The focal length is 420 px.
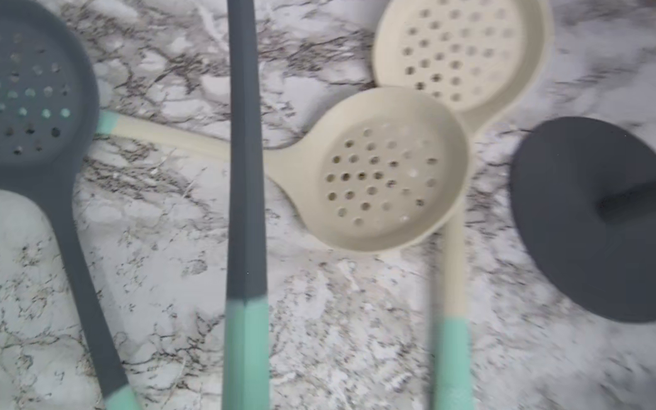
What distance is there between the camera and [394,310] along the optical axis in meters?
0.264

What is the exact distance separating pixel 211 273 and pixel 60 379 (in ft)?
0.312

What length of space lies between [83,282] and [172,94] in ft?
0.415

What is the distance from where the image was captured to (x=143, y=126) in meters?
0.235

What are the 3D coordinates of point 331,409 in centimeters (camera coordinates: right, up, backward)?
(-0.1, -10.4, -23.5)

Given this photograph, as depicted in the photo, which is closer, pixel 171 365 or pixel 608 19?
pixel 171 365

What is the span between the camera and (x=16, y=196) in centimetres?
21.2

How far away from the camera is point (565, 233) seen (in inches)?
12.31

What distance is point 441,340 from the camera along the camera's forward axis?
10.49 inches

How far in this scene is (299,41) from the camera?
0.306m

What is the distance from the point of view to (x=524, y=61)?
31.4 cm

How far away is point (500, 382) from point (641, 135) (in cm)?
21.2

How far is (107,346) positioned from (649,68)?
0.435 metres

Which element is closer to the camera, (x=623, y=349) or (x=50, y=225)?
(x=50, y=225)

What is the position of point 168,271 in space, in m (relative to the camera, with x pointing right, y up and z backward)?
(-0.092, -0.036, -0.229)

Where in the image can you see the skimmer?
[238,115]

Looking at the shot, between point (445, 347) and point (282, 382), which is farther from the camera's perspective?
point (445, 347)

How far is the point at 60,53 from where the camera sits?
0.695 feet
